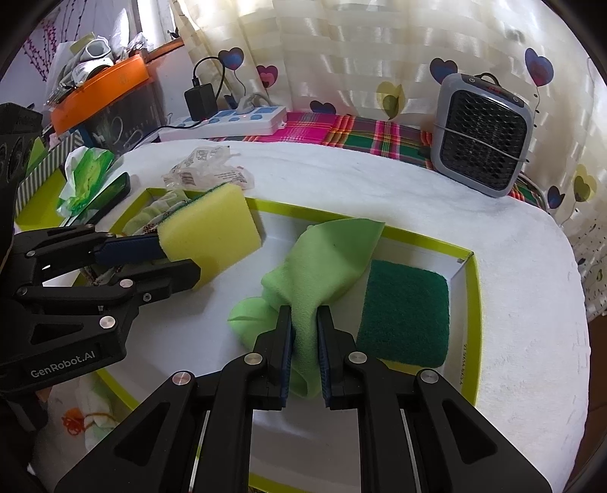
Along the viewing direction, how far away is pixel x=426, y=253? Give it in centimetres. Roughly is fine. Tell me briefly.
Pixel x=426, y=253 lies at roughly 13 cm from the camera.
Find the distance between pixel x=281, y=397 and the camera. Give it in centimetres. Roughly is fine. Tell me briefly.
Pixel x=281, y=397 is at a depth of 7 cm.
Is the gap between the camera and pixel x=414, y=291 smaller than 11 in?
yes
